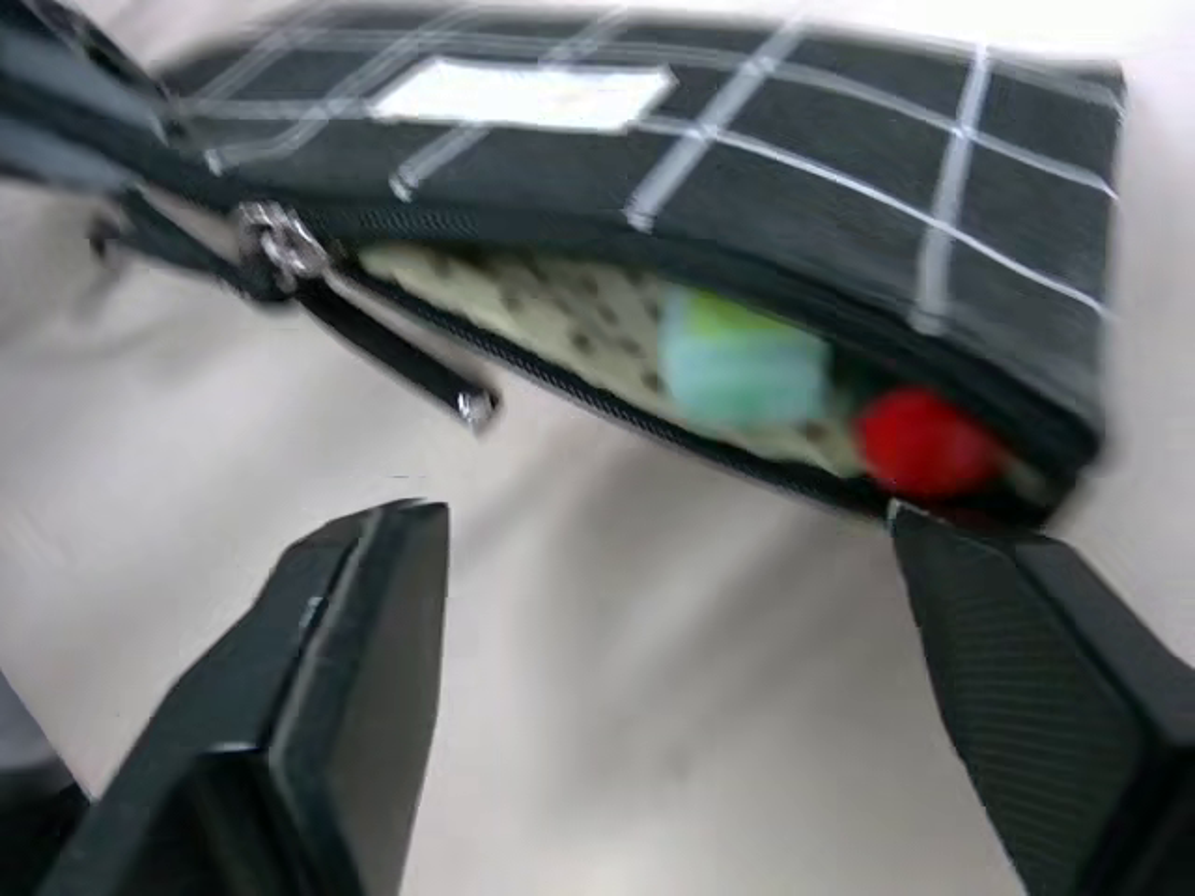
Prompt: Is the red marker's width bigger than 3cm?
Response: No

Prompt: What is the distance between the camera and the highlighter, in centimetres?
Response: 10.5

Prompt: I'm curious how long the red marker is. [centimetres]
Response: 1.8

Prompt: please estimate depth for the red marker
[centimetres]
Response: 9.1

